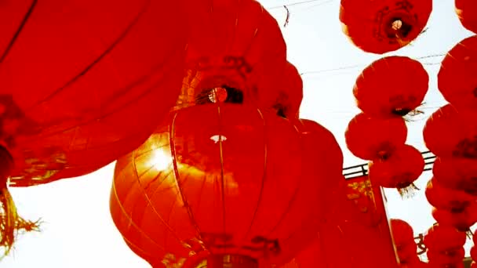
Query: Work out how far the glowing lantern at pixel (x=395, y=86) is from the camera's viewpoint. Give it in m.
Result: 4.51 m
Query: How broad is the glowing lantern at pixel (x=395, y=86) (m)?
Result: 0.42 m
